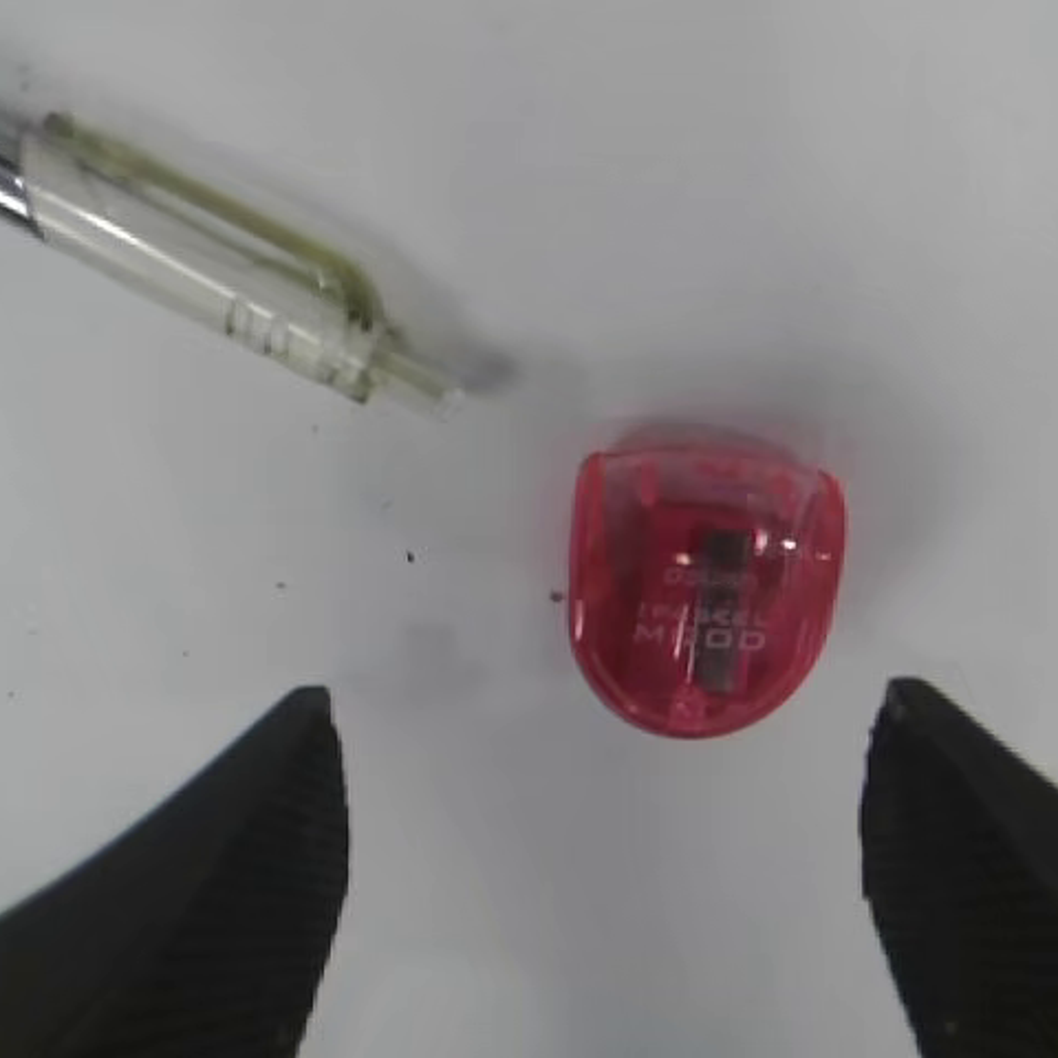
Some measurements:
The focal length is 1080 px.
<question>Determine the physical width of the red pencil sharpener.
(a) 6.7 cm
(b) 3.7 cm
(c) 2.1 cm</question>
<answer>(b) 3.7 cm</answer>
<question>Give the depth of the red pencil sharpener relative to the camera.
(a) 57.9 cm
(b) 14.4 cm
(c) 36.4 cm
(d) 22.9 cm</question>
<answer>(b) 14.4 cm</answer>
